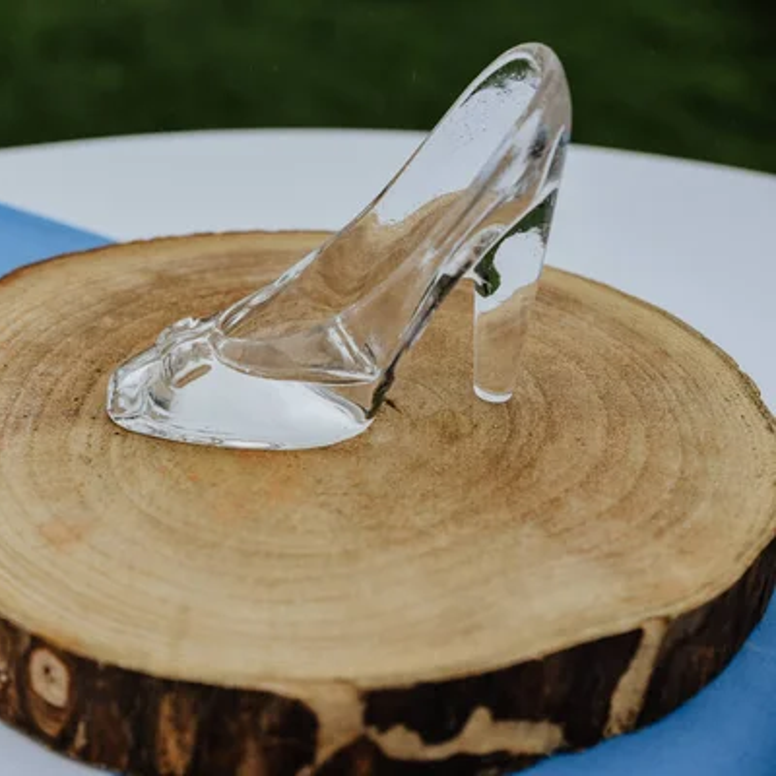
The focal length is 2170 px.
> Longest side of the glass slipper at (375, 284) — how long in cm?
14.5
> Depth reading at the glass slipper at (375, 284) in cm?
62.6
